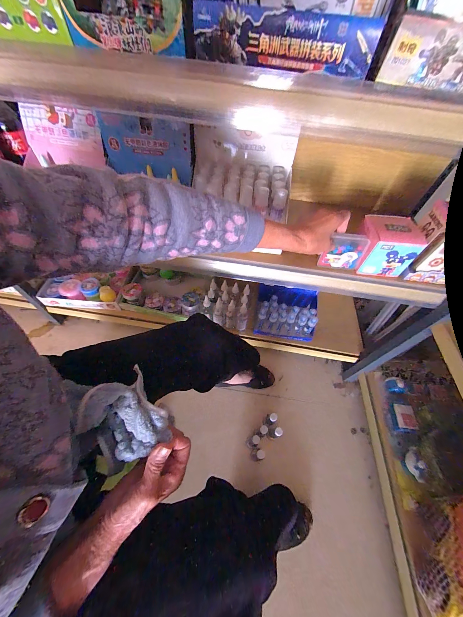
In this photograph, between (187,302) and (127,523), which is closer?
(127,523)

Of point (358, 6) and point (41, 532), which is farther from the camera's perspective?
point (358, 6)

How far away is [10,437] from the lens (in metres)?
0.18

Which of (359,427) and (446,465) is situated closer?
(446,465)

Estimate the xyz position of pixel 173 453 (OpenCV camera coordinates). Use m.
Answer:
(-0.080, 0.200, 0.305)

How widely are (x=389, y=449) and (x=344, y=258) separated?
22.27 inches

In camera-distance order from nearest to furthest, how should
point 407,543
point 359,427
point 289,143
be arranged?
point 289,143, point 407,543, point 359,427

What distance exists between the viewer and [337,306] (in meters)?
0.76

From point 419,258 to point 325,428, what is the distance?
604 millimetres

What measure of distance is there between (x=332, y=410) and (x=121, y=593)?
0.70 m

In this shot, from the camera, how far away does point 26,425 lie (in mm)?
190

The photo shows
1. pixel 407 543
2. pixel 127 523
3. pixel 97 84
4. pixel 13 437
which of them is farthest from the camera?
pixel 407 543

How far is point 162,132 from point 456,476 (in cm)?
99.1

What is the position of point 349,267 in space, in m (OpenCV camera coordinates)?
(0.263, -0.091, 0.491)

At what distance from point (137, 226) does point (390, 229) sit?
0.48 meters

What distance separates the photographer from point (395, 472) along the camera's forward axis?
0.59m

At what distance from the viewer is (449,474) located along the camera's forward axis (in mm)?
512

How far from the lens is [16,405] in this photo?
0.18 metres

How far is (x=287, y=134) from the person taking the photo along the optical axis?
1.433 feet

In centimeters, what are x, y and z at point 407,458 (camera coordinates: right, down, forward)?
(46.6, 39.7, 58.2)

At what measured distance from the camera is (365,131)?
0.29m

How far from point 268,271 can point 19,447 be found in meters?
0.46

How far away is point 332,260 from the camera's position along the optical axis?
0.48m
